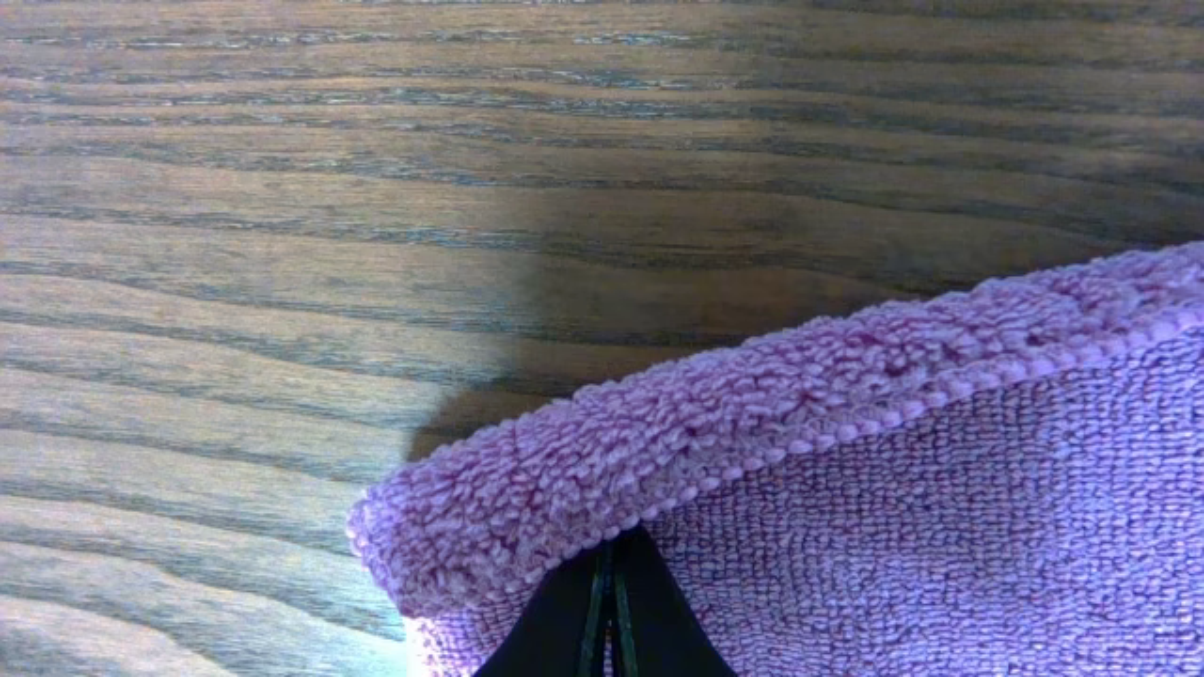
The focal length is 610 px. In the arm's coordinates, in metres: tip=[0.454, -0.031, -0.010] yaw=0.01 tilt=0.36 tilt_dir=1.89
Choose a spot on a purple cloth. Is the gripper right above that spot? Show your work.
Purple cloth: at (905, 472)
Spot straight below the gripper: (603, 547)
Error right in the image ≈ 0.043 m
Error up in the image ≈ 0.017 m
Image right, in the arm's axes = (cos(yaw), sin(yaw)) = (cos(0.01), sin(0.01)) = (1.000, 0.010)
Image up, in the arm's axes = (-sin(yaw), cos(yaw)) = (-0.010, 1.000)
Move = error right × image right + error up × image up = 0.043 × (1.000, 0.010) + 0.017 × (-0.010, 1.000) = (0.043, 0.017) m
Target = tip + move = (0.454, -0.031) + (0.043, 0.017) = (0.497, -0.014) m
Distance to move = √(0.043² + 0.017²) = 0.046 m
Lined up (within 0.02 m)? 0.046 ≥ 0.02, so no
